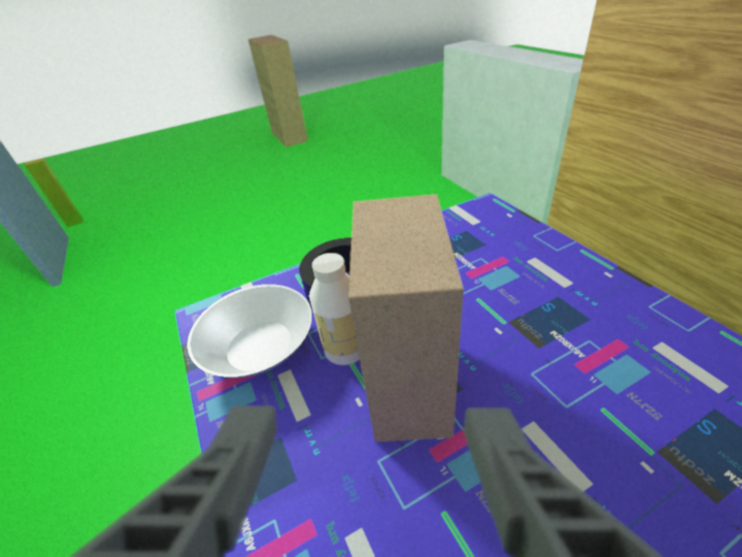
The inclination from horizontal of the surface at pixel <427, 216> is 0 degrees.
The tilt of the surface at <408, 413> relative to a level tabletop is 90 degrees.
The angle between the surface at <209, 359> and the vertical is 44 degrees.
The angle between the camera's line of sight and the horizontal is 40 degrees.
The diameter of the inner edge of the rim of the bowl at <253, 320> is 134 mm.
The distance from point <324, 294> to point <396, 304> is 142 mm.
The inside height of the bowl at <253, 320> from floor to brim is 33 mm.
